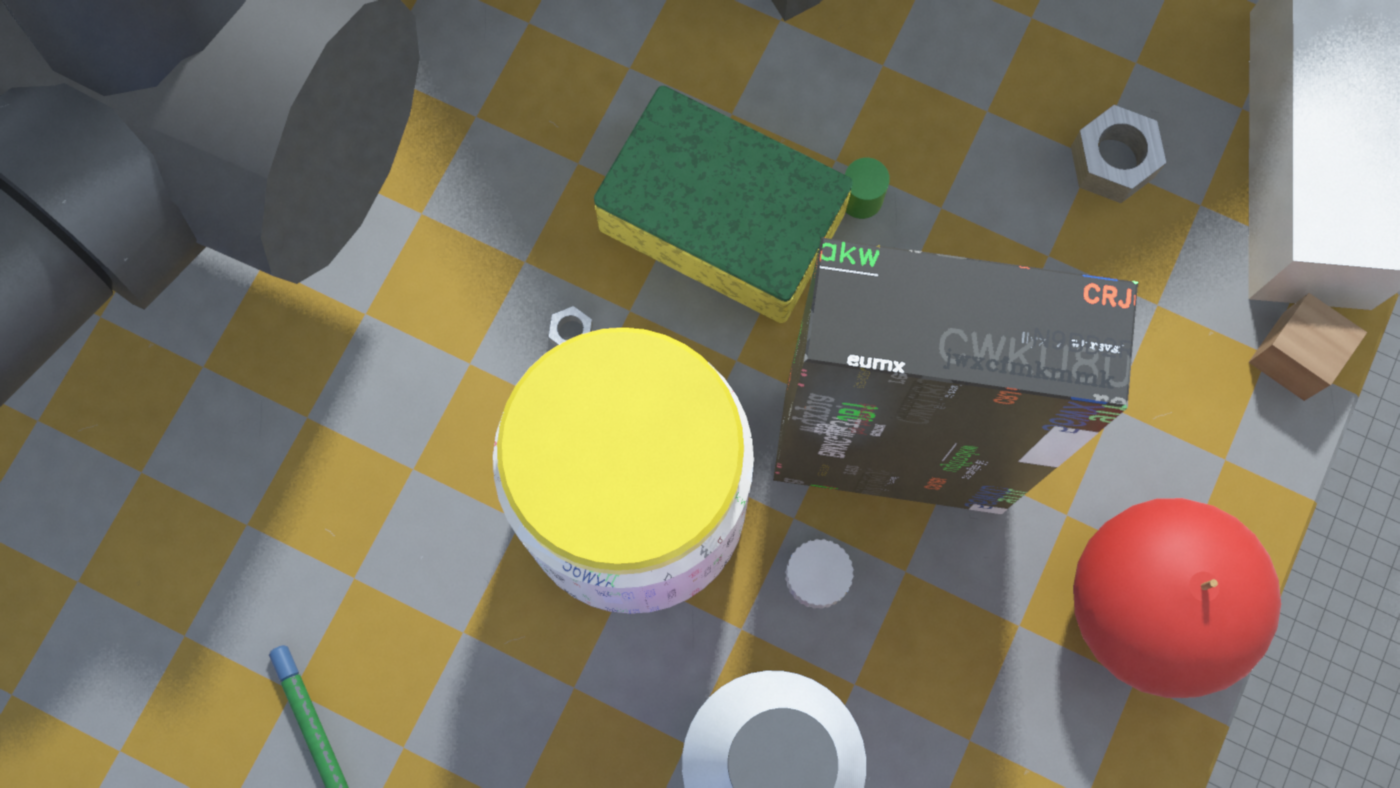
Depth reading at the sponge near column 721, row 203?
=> around 59.5 cm
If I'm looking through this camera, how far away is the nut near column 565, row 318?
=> around 61.5 cm
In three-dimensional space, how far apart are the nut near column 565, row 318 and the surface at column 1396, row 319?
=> around 90.6 cm
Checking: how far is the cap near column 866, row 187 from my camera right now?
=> around 61.1 cm
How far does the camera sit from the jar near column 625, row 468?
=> around 49.3 cm
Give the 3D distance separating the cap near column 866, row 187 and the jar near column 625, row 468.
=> around 18.3 cm
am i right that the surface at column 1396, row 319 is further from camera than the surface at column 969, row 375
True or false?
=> true
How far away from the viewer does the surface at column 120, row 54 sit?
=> around 45.6 cm
